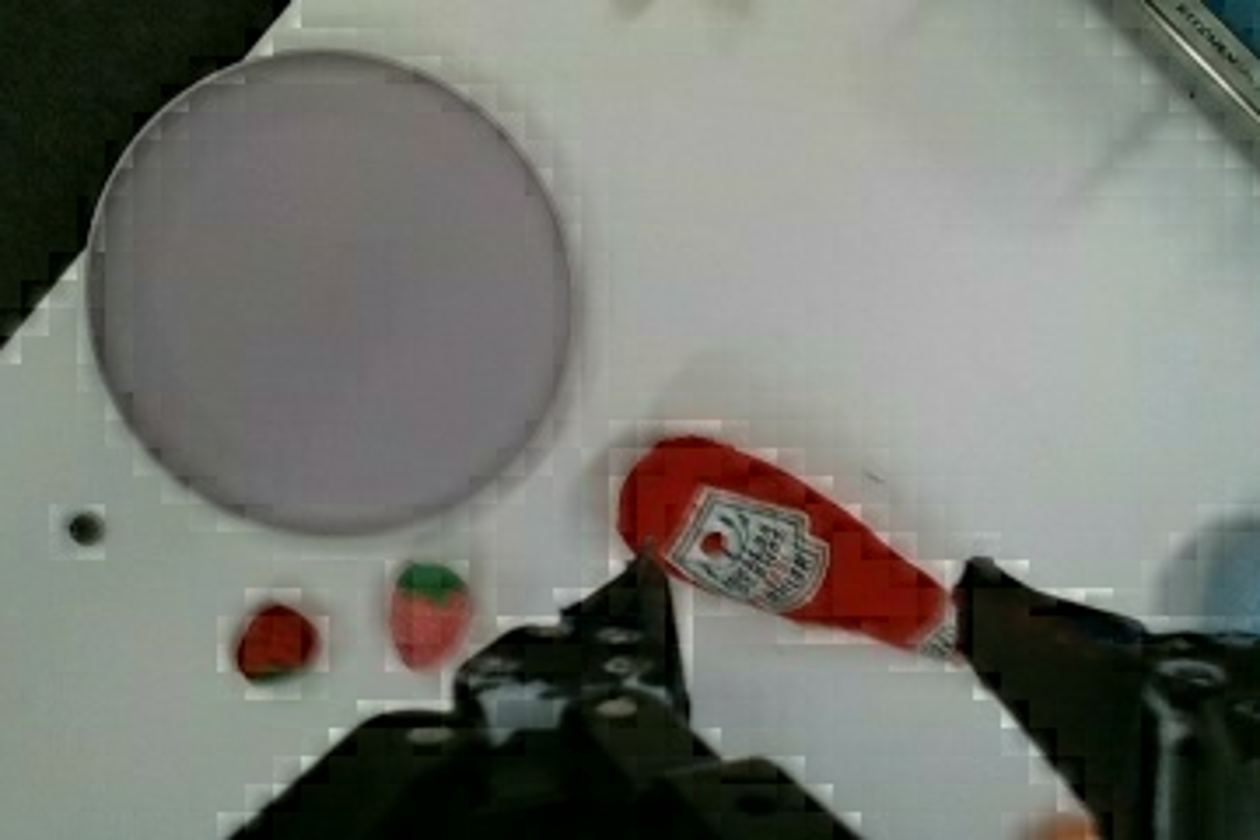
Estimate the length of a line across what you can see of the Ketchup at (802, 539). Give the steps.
Real size ≈ 6.8 cm
Endpoints: (767, 610), (825, 494)
Size in the image = √((825 - 767)² + (610 - 494)²) = 130 px
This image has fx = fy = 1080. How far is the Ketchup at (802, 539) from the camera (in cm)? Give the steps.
Distance from the camera = focal length × real size / size in the image = 1080 × 6.8 / 130 = 56.5 cm
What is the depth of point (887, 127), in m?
0.607
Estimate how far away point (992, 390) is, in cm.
60.4
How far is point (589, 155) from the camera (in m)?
0.590
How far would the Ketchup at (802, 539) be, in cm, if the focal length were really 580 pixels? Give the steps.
Distance from the camera = focal length × real size / size in the image = 580 × 6.8 / 130 = 30.3 cm
